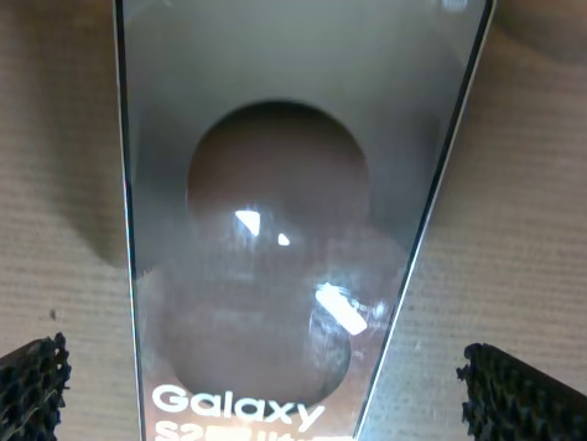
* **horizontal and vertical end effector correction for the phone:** Right 0 cm and up 6 cm.
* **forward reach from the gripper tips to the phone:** 2 cm.
